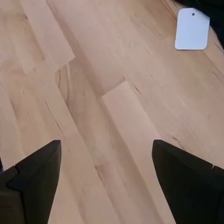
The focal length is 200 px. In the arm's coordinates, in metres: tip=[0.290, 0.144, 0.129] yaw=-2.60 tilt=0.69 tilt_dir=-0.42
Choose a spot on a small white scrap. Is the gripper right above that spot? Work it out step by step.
Small white scrap: at (192, 28)
Where the gripper would land: (154, 151)
Gap right in the image ≈ 0.054 m
Gap up in the image ≈ 0.146 m
Image right, in the arm's axes = (cos(yaw), sin(yaw)) = (cos(-2.60), sin(-2.60)) = (-0.857, -0.516)
Image up, in the arm's axes = (-sin(yaw), cos(yaw)) = (0.516, -0.857)
Move = gap right * image right + gap up * image up = 0.054 * (-0.857, -0.516) + 0.146 * (0.516, -0.857) = (0.029, -0.153) m
New position = tip + move = (0.290, 0.144) + (0.029, -0.153) = (0.319, -0.009) m
Distance to move = sqrt(0.029^2 + (-0.153)^2) = 0.156 m
Lined up (within 0.02 m)? 0.156 >= 0.02, so no
